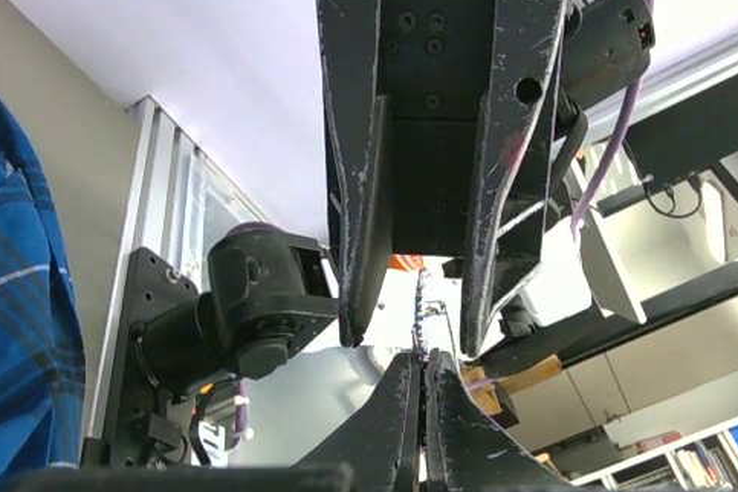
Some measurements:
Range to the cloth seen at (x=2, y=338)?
28.9 cm
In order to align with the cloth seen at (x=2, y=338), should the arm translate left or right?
left
